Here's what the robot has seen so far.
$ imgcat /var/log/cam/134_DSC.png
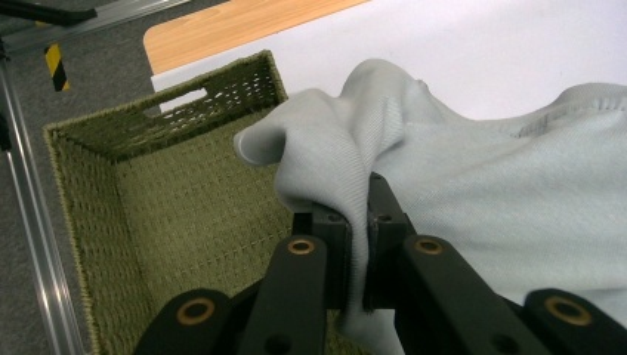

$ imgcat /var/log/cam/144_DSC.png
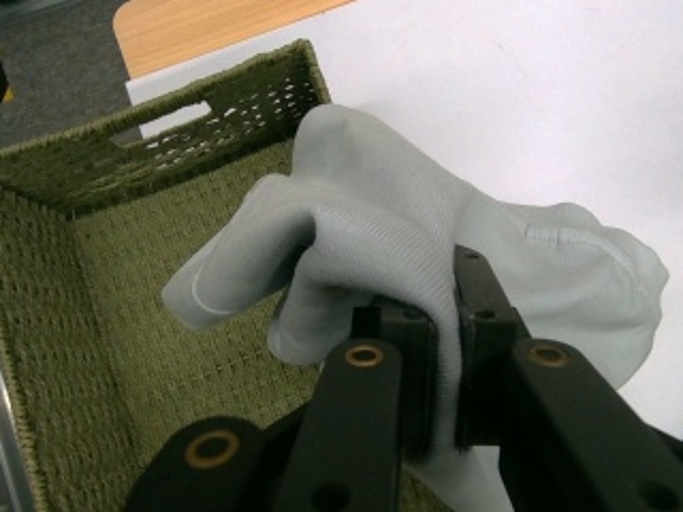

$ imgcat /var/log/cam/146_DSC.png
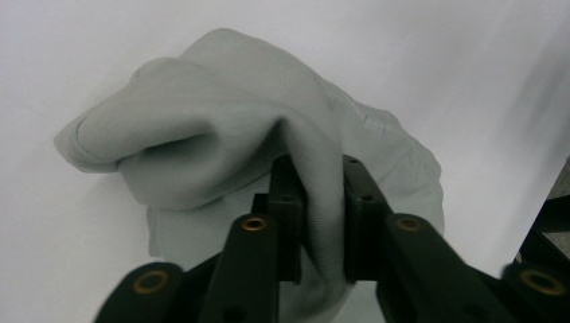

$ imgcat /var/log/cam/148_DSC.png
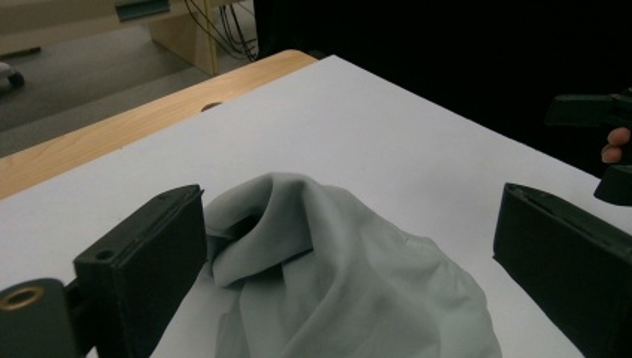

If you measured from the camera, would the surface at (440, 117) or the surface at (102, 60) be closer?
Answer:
surface at (440, 117)
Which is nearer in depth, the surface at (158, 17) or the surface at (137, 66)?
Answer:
surface at (158, 17)
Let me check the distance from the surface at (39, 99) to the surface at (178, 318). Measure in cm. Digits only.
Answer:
160.3
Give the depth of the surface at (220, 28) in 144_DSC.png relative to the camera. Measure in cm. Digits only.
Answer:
46.4
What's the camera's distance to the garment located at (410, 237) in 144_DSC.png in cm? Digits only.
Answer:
8.9
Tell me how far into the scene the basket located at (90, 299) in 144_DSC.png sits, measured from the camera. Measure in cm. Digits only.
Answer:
42.4
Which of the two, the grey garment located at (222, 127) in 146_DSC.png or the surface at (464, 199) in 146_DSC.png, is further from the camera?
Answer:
surface at (464, 199) in 146_DSC.png
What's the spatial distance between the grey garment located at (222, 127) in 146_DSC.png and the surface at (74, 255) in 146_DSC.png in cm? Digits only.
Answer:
19.0
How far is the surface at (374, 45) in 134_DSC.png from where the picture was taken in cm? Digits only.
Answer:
48.9
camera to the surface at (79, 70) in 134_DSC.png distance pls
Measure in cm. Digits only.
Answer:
116.2
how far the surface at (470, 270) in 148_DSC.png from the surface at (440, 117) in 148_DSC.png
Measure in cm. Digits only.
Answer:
25.8
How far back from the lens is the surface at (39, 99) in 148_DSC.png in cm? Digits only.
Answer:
136.2
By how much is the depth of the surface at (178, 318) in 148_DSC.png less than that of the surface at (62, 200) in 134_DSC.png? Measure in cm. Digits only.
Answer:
7.2
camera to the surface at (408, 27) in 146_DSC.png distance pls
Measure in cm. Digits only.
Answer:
25.9
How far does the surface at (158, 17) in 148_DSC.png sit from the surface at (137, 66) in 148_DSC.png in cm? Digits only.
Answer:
41.3
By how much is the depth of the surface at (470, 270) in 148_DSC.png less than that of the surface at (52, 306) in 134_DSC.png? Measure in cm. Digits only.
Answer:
73.2
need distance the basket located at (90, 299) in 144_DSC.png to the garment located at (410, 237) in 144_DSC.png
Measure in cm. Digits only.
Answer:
41.0
